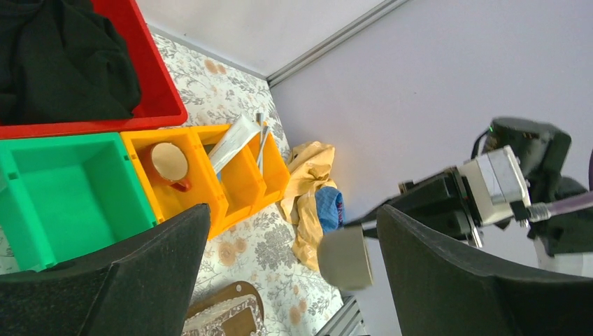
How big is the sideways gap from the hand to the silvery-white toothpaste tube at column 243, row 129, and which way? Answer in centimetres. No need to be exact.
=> From here, 10 cm to the left.
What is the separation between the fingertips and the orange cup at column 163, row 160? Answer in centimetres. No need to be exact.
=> The orange cup at column 163, row 160 is 35 cm away.
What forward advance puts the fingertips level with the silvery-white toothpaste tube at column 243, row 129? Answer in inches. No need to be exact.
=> 14 in or so.
